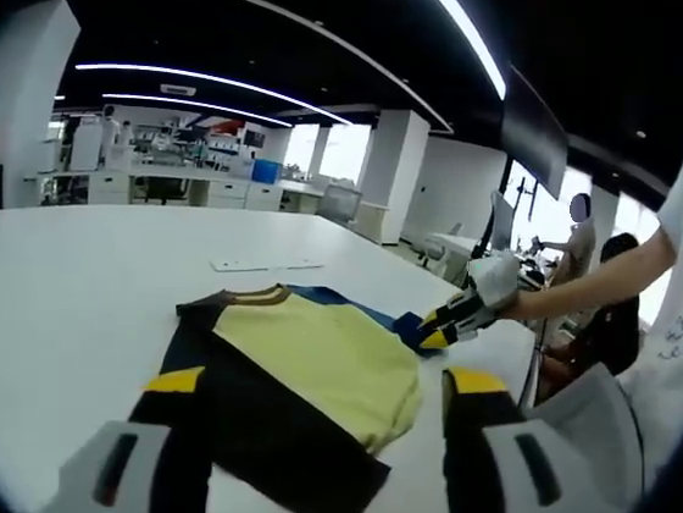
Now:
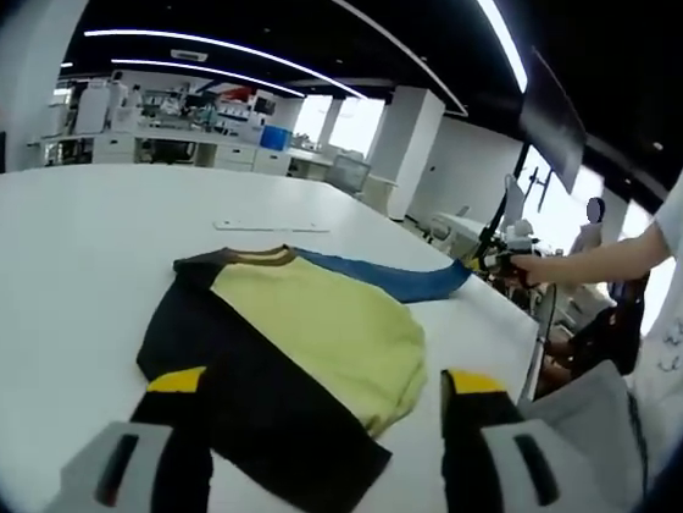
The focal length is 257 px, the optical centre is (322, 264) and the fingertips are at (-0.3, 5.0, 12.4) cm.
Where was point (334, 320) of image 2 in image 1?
[329, 352]
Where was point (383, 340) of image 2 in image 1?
[376, 366]
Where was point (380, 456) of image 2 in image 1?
[380, 470]
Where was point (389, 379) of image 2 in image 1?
[383, 402]
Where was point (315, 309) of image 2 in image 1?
[310, 343]
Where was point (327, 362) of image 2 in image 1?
[323, 389]
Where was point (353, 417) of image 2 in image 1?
[351, 436]
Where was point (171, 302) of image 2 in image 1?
[177, 346]
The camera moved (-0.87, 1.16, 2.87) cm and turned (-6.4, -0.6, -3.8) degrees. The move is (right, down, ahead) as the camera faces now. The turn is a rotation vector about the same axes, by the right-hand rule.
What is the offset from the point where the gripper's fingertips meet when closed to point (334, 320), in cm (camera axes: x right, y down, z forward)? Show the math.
In image 1: (329, 352)
Lens distortion: small
Corrected for the turn = (329, 352) rotated by (6.4, 0.6, 3.8) degrees = (327, 321)
Shift in x = 327 - 334 = -7 px, too small to triangulate
Depth by eye: about 34.2 cm
Right of the camera = (x - centre x) * depth / focal length = (334 - 322) * 34.2 / 257 = 1.6 cm
Down from the camera = (y - centre y) * depth / focal length = (320 - 264) * 34.2 / 257 = 7.5 cm
From the fingertips = (right, down, depth) - fingertips = (1.6, 7.5, 34.2) - (-0.3, 5.0, 12.4) = (1.9, 2.5, 21.8) cm
Between the fingers? no
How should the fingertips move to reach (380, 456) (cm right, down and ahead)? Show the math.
In image 1: (380, 470)
Lens distortion: too large to triangulate
Depth by eye: about 17.4 cm
Right of the camera: about 5.1 cm
Down from the camera: about 16.8 cm
From the fingertips = (right, down, depth) - fingertips = (5.1, 16.8, 17.4) - (-0.3, 5.0, 12.4) = (5.4, 11.8, 5.0) cm
Between the fingers? no
